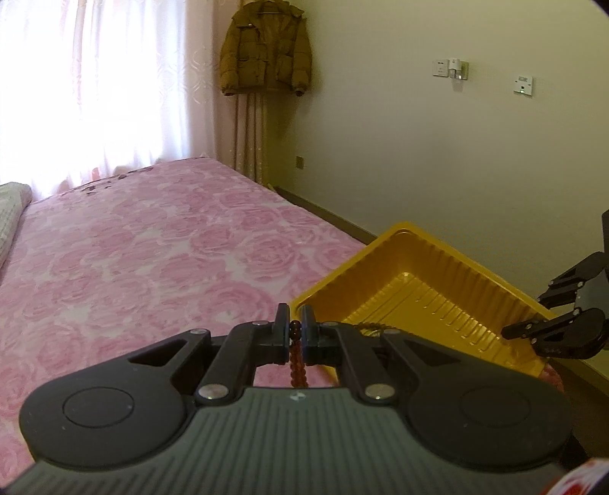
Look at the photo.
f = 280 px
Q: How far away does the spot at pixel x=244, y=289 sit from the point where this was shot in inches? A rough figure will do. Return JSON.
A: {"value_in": 18}
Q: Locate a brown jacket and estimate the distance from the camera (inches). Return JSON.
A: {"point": [266, 50], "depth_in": 61}
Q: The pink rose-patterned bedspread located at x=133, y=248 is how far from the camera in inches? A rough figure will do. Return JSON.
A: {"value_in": 23}
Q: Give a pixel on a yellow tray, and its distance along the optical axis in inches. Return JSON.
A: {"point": [385, 274], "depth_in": 15}
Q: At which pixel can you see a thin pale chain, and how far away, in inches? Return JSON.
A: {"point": null, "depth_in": null}
